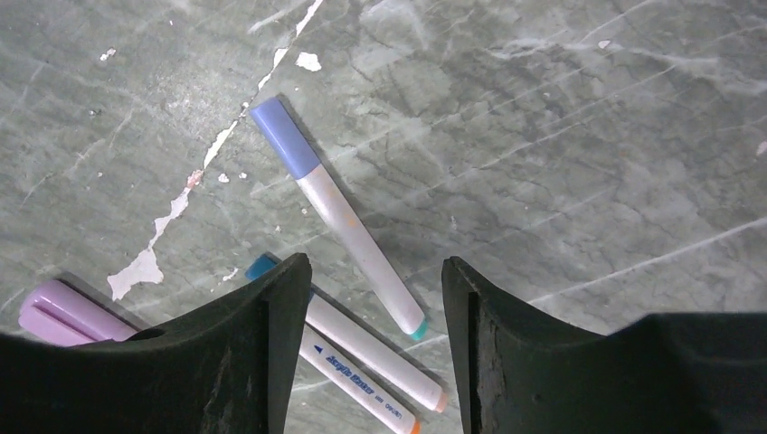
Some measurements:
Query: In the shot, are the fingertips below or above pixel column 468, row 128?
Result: below
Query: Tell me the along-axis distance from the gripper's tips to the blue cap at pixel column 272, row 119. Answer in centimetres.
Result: 3.9 cm
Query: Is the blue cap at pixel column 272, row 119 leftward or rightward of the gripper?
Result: left
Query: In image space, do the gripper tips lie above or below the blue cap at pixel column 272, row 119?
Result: below
